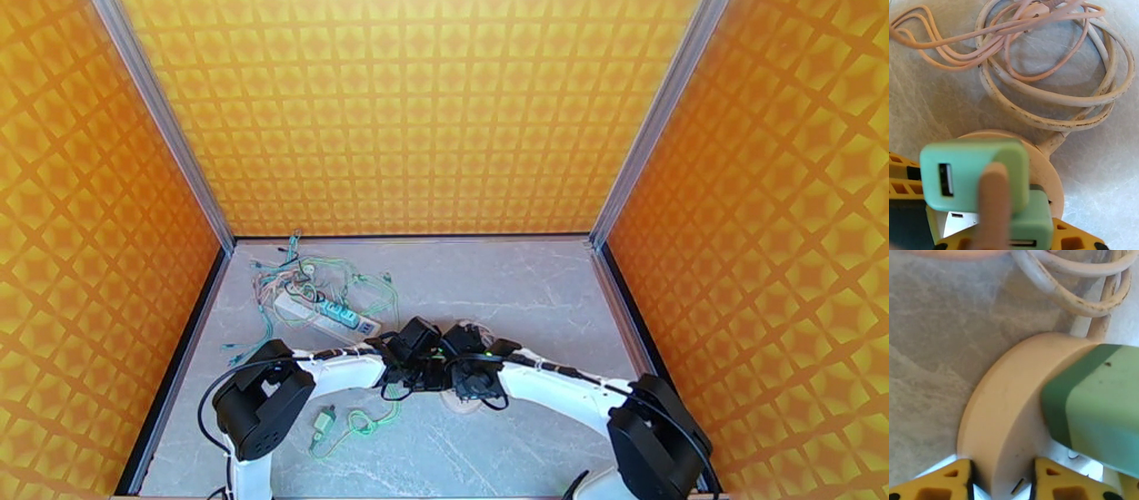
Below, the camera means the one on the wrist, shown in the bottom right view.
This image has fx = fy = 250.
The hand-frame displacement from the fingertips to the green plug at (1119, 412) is 3.1 cm right, 4.0 cm up and 1.4 cm back.
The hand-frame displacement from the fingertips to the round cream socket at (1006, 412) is 0.1 cm right, 2.4 cm up and 0.5 cm forward.
